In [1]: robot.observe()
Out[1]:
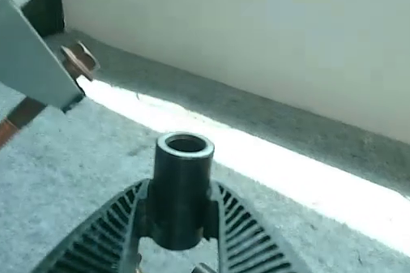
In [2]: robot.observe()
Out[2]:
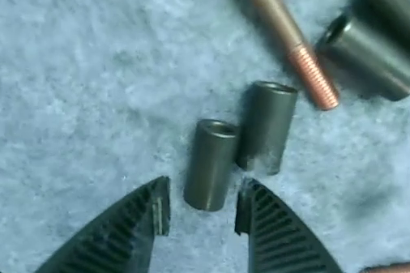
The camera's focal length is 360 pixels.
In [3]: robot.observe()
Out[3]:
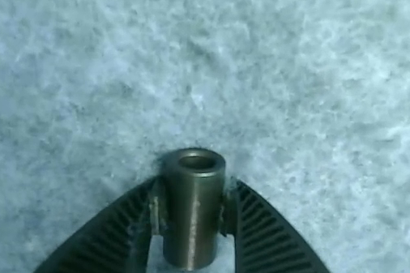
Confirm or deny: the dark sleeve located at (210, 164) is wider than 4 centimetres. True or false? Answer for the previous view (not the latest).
false

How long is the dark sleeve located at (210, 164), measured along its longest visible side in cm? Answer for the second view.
close to 3.6 centimetres

